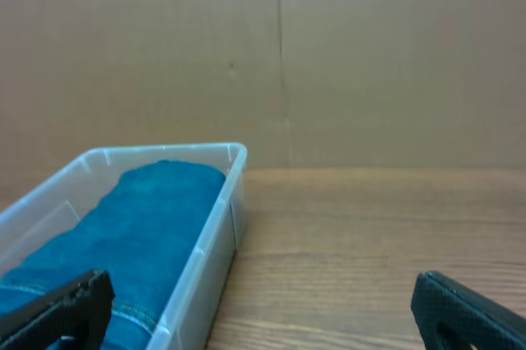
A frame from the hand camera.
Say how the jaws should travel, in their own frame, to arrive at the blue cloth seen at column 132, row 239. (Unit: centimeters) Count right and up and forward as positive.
-13.9, -13.9, 20.8
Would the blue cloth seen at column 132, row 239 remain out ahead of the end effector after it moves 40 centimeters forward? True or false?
False
